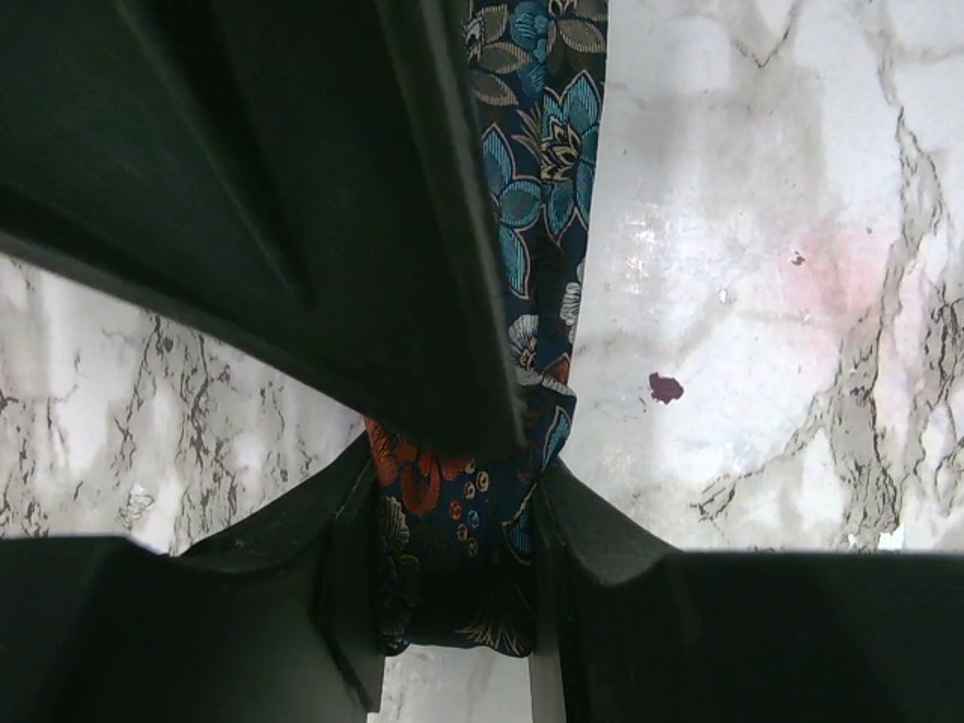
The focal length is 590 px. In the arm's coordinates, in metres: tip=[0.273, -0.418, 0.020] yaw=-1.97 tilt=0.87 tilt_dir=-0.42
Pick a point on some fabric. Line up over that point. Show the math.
Fabric: at (457, 588)
Spot straight below the gripper: (460, 443)
Offset right in the picture ≈ 0.001 m
Offset up in the picture ≈ -0.019 m
Picture right, in the arm's axes = (cos(yaw), sin(yaw)) = (cos(-1.97), sin(-1.97)) = (-0.389, -0.921)
Picture up, in the arm's axes = (-sin(yaw), cos(yaw)) = (0.921, -0.389)
Move = offset right × picture right + offset up × picture up = 0.001 × (-0.389, -0.921) + (-0.019) × (0.921, -0.389) = (-0.018, 0.006) m
Goal = tip + move = (0.273, -0.418) + (-0.018, 0.006) = (0.255, -0.412) m
Distance to move = √((-0.018)² + 0.006²) = 0.019 m
Lined up already (within 0.02 m)? 0.019 < 0.02, so yes
